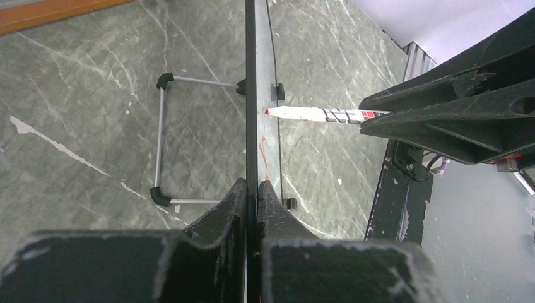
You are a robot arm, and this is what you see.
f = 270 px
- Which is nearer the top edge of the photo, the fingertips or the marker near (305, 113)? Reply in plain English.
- The marker near (305, 113) is closer to the top edge than the fingertips.
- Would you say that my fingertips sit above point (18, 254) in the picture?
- Yes.
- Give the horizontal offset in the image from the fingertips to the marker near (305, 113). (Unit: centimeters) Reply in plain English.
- To line the gripper up with the marker near (305, 113), it needs to move 3.0 centimeters to the right.
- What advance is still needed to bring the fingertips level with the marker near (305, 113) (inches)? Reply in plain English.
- Counting only the direction the gripper points, the marker near (305, 113) is ahead of the jaw tips by 1.9 inches.
